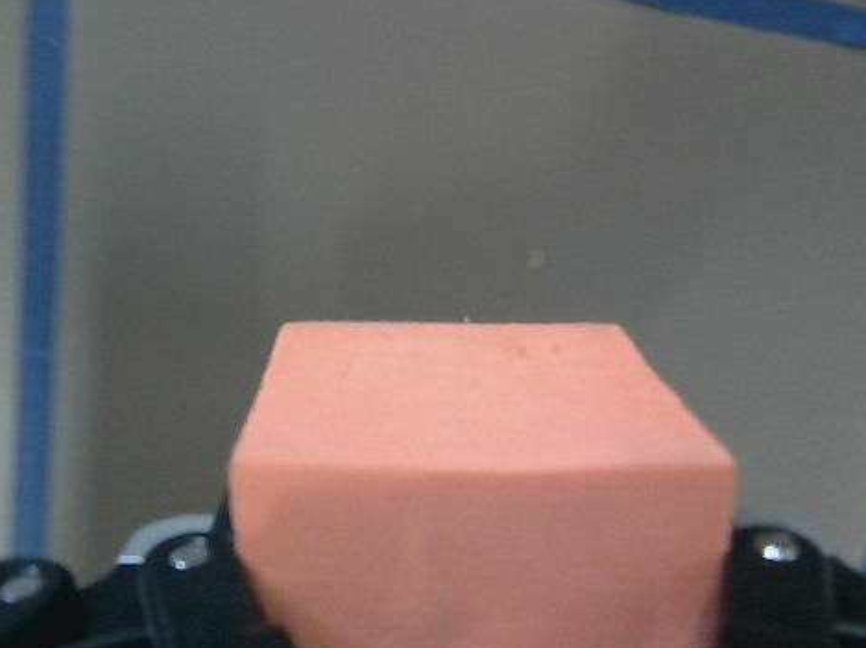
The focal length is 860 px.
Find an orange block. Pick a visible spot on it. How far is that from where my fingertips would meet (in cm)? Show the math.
Where the fingertips would meet: pixel (455, 467), depth ≈ 15.9 cm
Orange block: pixel (482, 510), depth ≈ 10.2 cm
Ahead = object depth − fingertip depth = 10.2 − 15.9 = -5.7 cm
Right of the fingertips ≈ -0.1 cm
Down from the fingertips ≈ -0.9 cm
Straight-line distance = √(ahead² + right² + down²) = √((-5.7)² + (-0.1)² + (-0.9)²) = 5.8 cm
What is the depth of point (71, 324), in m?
0.218
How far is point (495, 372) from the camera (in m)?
0.135
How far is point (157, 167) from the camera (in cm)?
21.1
